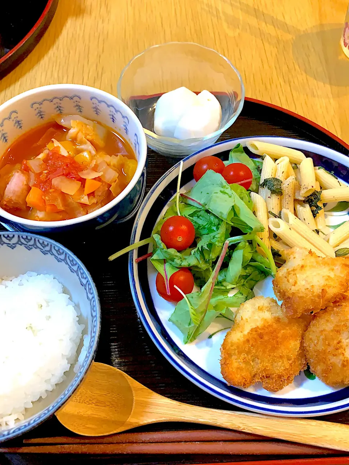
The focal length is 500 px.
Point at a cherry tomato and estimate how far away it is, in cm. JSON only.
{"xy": [177, 280], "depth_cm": 38.7}
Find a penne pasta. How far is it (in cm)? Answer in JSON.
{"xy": [261, 216], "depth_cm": 41.8}
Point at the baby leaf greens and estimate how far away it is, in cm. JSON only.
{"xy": [212, 249], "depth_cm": 39.8}
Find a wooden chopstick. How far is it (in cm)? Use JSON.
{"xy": [157, 436], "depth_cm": 34.2}
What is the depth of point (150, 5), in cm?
56.2
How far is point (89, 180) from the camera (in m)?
0.356
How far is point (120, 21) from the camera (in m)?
0.552
